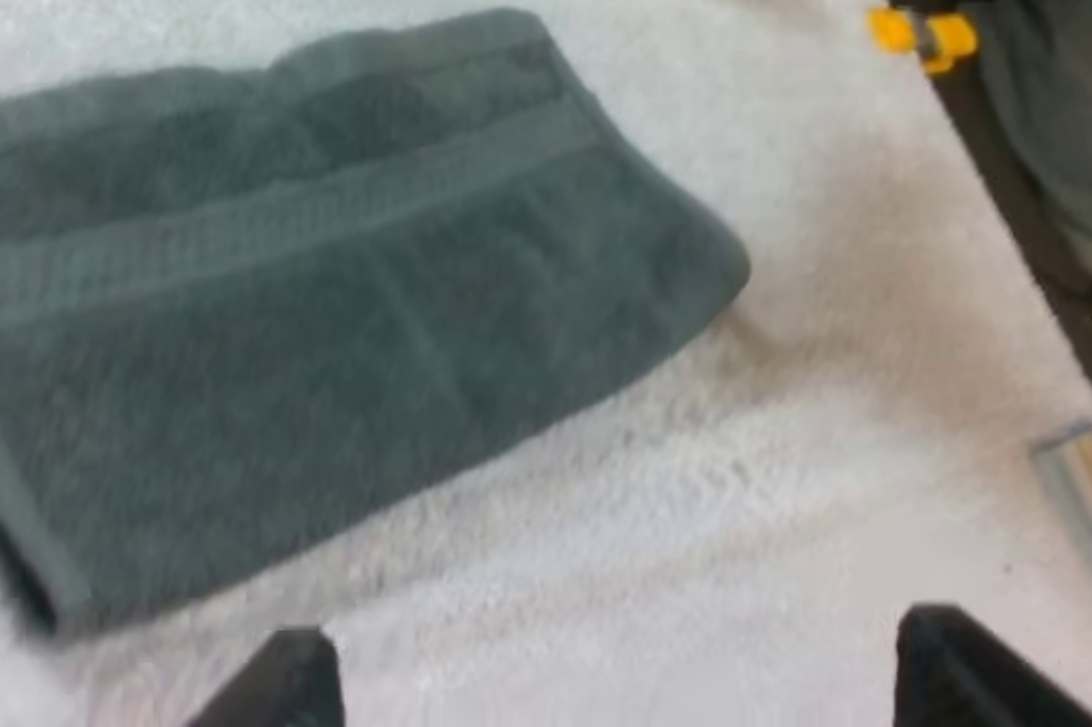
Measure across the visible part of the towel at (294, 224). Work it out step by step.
True size ≈ 13.5 cm
Opposite edges: (229, 73), (410, 493)
Size in the image = √((410 - 229)² + (493 - 73)²) = 457 px
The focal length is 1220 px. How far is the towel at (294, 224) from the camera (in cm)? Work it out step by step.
Depth = focal length × true size / size in the image = 1220 × 13.5 / 457 = 36.0 cm
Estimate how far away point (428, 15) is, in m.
0.43
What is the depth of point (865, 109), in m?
0.59
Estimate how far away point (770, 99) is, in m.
0.54
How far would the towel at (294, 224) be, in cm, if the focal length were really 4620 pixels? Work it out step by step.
Depth = focal length × true size / size in the image = 4620 × 13.5 / 457 = 136.5 cm
